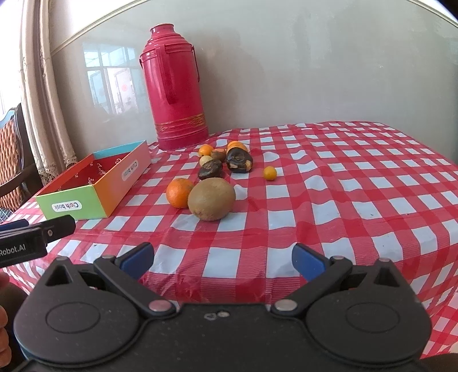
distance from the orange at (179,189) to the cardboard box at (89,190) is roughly 13.3 centimetres
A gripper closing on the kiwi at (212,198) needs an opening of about 4.8 centimetres.
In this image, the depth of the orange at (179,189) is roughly 26.6 centimetres.
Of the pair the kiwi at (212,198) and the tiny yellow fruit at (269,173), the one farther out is the tiny yellow fruit.
